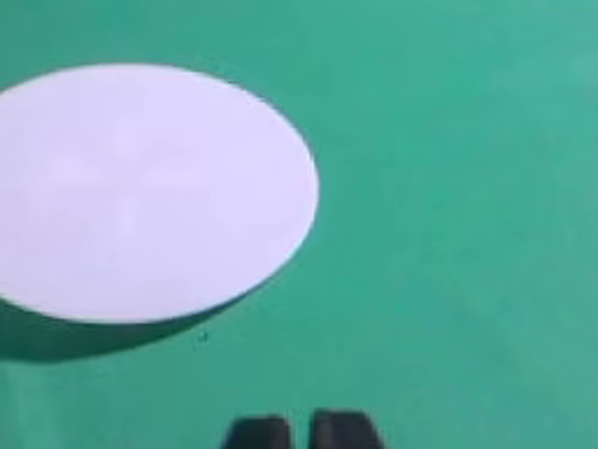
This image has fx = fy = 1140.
distance camera the point at (171, 236)
1) 72.6 centimeters 2) 33.8 centimeters
2) 33.8 centimeters
Okay, how far behind the point at (336, 326) does the point at (278, 161) sit?
1) 5.1 centimeters 2) 2.4 centimeters
1) 5.1 centimeters
The point at (129, 319) to the point at (171, 236), how far?
1) 2.3 centimeters 2) 3.6 centimeters
2) 3.6 centimeters
What's the distance to the point at (138, 131) from the camera position?
1) 79.2 centimeters 2) 54.3 centimeters 3) 115.4 centimeters 4) 37.3 centimeters
4) 37.3 centimeters
Depth of the point at (552, 177) from the viewer?
1) 56.8 centimeters 2) 35.4 centimeters
2) 35.4 centimeters
Compare the depth of the point at (110, 103) and the point at (129, 319). Which is farther?
1) the point at (129, 319) 2) the point at (110, 103)
2) the point at (110, 103)
how far the point at (278, 161) from the point at (336, 326)
1) 7.2 centimeters 2) 3.7 centimeters
1) 7.2 centimeters
